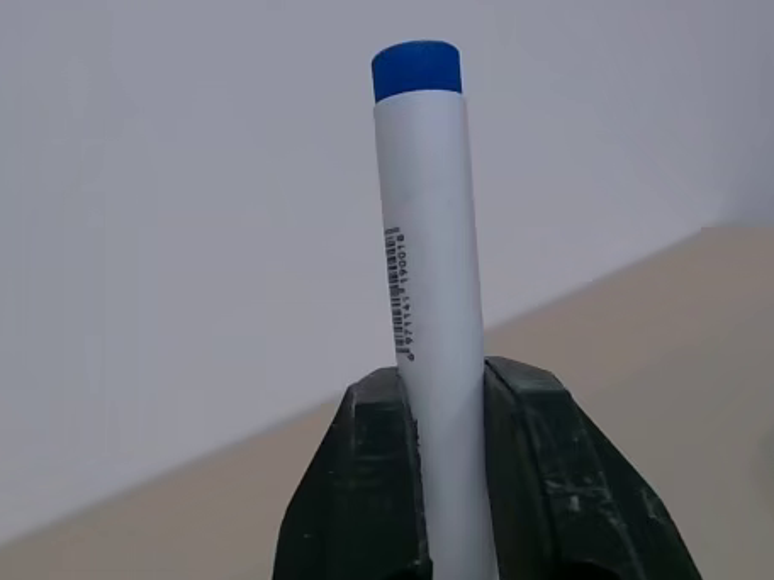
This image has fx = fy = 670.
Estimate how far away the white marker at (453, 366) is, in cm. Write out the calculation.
True size ≈ 1.2 cm
Endpoints: (400, 371), (483, 364)
Size in the image = √((483 - 400)² + (371 - 364)²) = 83 px
Depth = focal length × true size / size in the image = 670 × 1.2 / 83 = 9.7 cm
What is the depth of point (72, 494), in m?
0.534
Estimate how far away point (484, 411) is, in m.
0.092
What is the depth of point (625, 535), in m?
0.062
